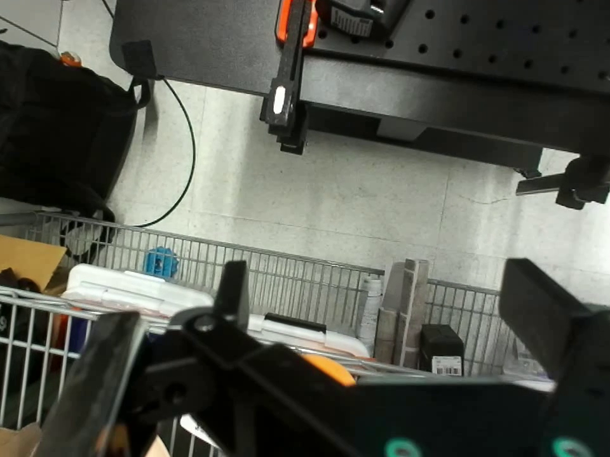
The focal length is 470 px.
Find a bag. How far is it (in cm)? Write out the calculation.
Pixel: (47, 127)
Edge pixels: (13, 199), (55, 56)
Size in the image = √((55 - 13)² + (199 - 56)²) = 149 px
Actual size ≈ 28.2 cm
Distance = focal length × actual size / size in the image = 470 × 28.2 / 149 = 89.0 cm
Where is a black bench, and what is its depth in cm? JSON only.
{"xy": [447, 95], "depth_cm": 35.3}
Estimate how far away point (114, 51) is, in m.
0.391
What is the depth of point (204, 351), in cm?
10.4
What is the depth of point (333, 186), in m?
1.134
